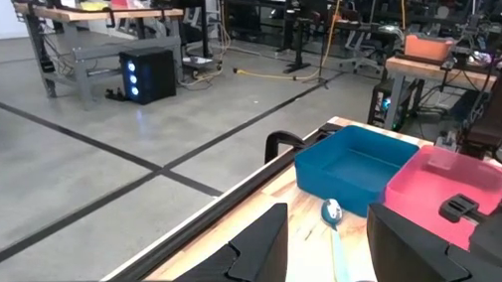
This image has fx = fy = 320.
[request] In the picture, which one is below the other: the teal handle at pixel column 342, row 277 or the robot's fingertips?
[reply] In the picture, the teal handle at pixel column 342, row 277 is below the robot's fingertips.
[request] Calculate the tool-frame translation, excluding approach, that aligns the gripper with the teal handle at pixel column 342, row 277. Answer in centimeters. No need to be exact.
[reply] You'd move 5 centimeters right and 25 centimeters down.
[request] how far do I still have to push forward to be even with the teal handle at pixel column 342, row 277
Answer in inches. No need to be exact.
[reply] About 11 inches, forward only.
